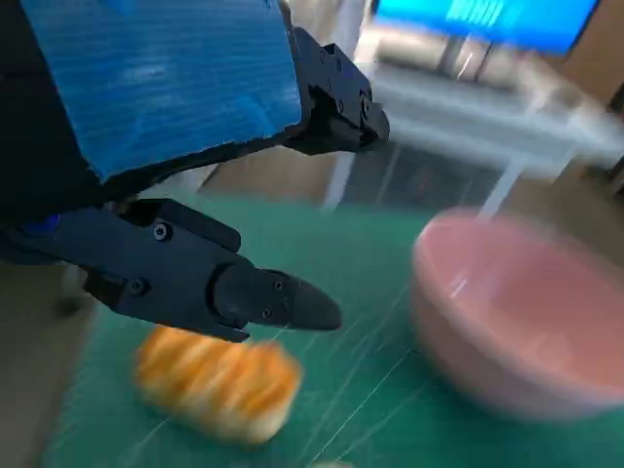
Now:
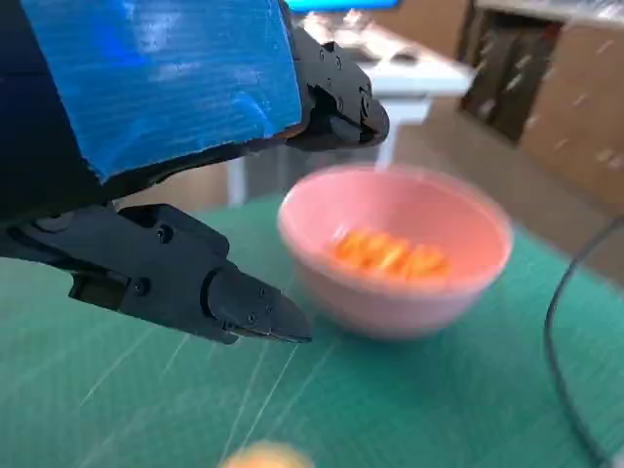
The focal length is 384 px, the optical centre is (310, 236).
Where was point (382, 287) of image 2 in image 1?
[503, 357]
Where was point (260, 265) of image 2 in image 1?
[367, 281]
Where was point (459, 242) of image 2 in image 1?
[586, 335]
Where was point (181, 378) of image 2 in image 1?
hidden
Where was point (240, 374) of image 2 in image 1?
[329, 382]
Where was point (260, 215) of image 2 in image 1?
[376, 230]
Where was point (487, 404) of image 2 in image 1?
out of view
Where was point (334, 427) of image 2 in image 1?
out of view
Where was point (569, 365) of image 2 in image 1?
out of view
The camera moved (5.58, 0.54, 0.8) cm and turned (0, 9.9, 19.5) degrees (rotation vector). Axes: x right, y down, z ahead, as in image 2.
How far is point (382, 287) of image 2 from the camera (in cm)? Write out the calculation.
In image 1: (503, 357)
Lens distortion: small
Corrected for the turn = (503, 357) rotated by (0, -9.9, -19.5) degrees = (453, 293)
Disparity in x = 453 - 382 = 71 px
Pixels from centre = 453 - 310 = 143 px
Depth = (focal length × move right - pixels from centre × move ahead) / disparity = (384 × 5.58 - 143 × 0.8) / 71 = (2142.72 - 114.4) / 71 = 2028.32 / 71 = 28.6 cm
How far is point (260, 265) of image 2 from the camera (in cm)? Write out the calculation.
In image 1: (367, 281)
Lens distortion: small
Corrected for the turn = (367, 281) rotated by (0, -9.9, -19.5) degrees = (313, 270)
Disparity in x = 313 - 260 = 53 px
Pixels from centre = 313 - 310 = 3 px
Depth = (focal length × move right - pixels from centre × move ahead) / disparity = (384 × 5.58 - 3 × 0.8) / 53 = (2142.72 - 2.4) / 53 = 2140.32 / 53 = 40.4 cm
